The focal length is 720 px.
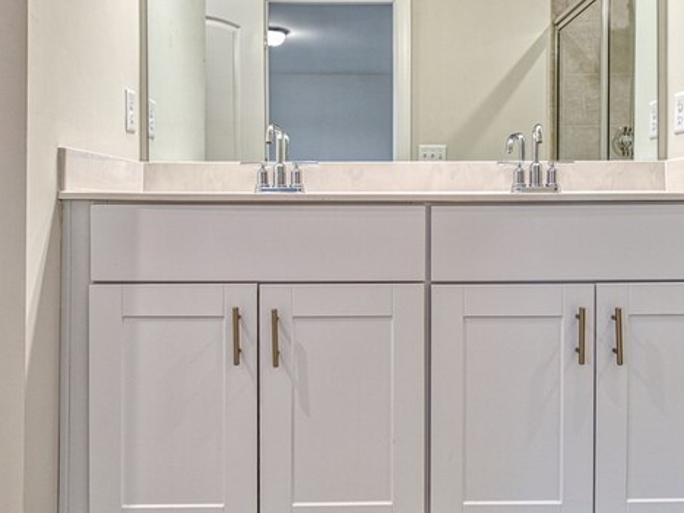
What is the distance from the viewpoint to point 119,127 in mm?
1889

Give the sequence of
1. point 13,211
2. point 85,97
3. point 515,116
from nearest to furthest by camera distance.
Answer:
point 13,211 < point 85,97 < point 515,116

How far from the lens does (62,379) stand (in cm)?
156

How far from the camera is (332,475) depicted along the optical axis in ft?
5.11

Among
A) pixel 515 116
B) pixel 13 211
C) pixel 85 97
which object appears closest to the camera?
pixel 13 211

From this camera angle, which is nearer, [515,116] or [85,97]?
[85,97]

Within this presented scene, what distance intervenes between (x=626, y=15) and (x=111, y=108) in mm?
1452

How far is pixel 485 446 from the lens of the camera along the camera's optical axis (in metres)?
1.56

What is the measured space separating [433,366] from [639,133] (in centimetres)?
101

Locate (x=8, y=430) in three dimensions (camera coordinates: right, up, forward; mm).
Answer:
(-640, -334, 1407)

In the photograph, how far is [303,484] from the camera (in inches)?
61.4

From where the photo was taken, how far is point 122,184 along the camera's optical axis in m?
1.87

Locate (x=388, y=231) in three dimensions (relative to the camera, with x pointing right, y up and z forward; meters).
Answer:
(0.10, 0.05, 1.56)

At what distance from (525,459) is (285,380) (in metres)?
0.55

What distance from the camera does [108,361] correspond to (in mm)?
1553

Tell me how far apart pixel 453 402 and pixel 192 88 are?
1198 mm

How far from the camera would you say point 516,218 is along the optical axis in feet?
5.10

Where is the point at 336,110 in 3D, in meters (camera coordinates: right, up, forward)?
(-0.01, 0.42, 2.05)

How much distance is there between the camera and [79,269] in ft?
5.15

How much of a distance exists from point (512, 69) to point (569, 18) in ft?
0.75

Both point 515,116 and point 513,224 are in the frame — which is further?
point 515,116

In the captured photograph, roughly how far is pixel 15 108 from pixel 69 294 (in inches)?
16.0
